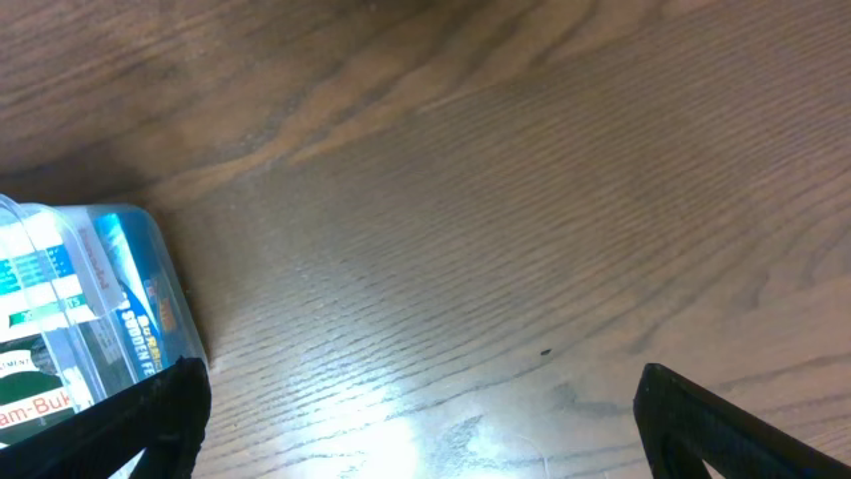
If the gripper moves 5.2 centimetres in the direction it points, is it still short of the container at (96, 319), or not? Yes
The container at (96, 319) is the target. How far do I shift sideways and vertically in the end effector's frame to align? Left: 14.8 centimetres / down: 4.3 centimetres
